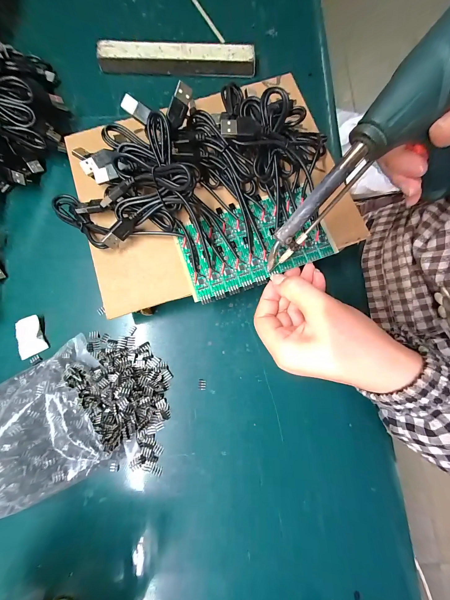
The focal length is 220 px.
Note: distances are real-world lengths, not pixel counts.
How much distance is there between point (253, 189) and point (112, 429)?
262mm

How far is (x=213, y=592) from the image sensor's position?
0.193 m

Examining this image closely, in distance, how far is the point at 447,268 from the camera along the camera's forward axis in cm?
21.0

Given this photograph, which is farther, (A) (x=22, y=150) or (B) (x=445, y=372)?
(A) (x=22, y=150)

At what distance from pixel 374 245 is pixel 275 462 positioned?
28.6cm

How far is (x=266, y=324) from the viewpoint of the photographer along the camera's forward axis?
0.629 feet

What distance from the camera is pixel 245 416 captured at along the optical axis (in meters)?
0.218

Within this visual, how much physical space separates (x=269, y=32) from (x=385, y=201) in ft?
0.935

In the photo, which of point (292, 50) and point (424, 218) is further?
point (292, 50)

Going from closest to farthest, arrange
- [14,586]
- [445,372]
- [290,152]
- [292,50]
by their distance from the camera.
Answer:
[445,372], [290,152], [14,586], [292,50]

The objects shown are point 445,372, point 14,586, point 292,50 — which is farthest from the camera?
point 292,50

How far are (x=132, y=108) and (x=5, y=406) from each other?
29.3 cm

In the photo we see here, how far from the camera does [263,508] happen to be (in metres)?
0.204

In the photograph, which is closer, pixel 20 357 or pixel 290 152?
pixel 290 152

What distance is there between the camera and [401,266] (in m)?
0.264

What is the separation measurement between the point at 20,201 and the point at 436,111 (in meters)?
0.393

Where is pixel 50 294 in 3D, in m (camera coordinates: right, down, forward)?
(-0.192, -0.006, 0.246)

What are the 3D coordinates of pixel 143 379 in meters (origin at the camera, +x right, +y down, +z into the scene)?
(-0.080, 0.077, 0.218)

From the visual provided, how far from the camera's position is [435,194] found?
22.0 centimetres

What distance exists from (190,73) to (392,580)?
568 millimetres

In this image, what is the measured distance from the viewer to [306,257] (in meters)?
0.209

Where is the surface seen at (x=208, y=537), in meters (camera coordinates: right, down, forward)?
(-0.015, 0.215, 0.202)

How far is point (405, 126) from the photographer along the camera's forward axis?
14.3 centimetres
